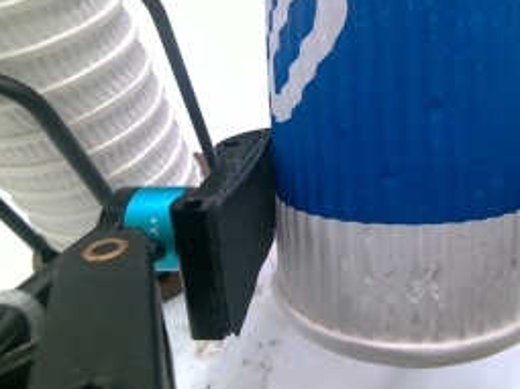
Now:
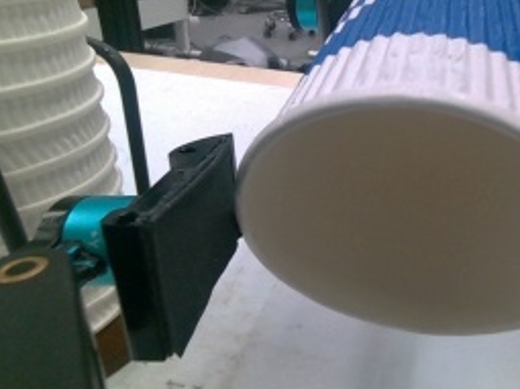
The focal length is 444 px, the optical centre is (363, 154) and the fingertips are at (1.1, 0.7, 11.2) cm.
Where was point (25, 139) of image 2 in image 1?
[77, 88]
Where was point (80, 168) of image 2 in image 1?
[133, 106]
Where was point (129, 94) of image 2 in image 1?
[163, 24]
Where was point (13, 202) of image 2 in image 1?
[82, 148]
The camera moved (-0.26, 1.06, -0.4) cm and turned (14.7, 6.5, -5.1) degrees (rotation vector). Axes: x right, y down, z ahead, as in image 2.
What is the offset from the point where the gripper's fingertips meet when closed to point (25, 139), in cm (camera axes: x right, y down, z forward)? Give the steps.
In image 1: (77, 88)
Lens distortion: small
Without the rotation = (77, 88) rotated by (-14.7, -6.5, 5.1) degrees = (7, 172)
Shift in y = 172 - 139 = 33 px
Pixels from centre = 172 - 154 = 18 px
Depth = (focal length × move down - pixels from centre × move ahead) / shift = (444 × 1.06 - 18 × (-0.4)) / 33 = (470.64 - (-7.2)) / 33 = 477.84 / 33 = 14.5 cm
Right of the camera ≈ -11.2 cm
Down from the camera ≈ -0.5 cm
From the fingertips = (right, down, depth) - fingertips = (-11.2, -0.5, 14.5) - (1.1, 0.7, 11.2) = (-12.3, -1.2, 3.3) cm
Between the fingers? no
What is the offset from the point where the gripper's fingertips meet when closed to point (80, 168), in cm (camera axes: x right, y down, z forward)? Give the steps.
In image 1: (133, 106)
Lens distortion: small
Without the rotation = (133, 106) rotated by (-14.7, -6.5, 5.1) degrees = (65, 197)
Shift in y = 197 - 168 = 29 px
Pixels from centre = 197 - 154 = 43 px
Depth = (focal length × move down - pixels from centre × move ahead) / shift = (444 × 1.06 - 43 × (-0.4)) / 29 = (470.64 - (-17.2)) / 29 = 487.84 / 29 = 16.8 cm
Right of the camera = (x - centre x) × depth / focal length = (80 - 363) × 16.8 / 444 = -10.7 cm
Down from the camera = (y - centre y) × depth / focal length = (168 - 154) × 16.8 / 444 = 0.5 cm
From the fingertips = (right, down, depth) - fingertips = (-10.7, 0.5, 16.8) - (1.1, 0.7, 11.2) = (-11.8, -0.2, 5.6) cm
Between the fingers? no
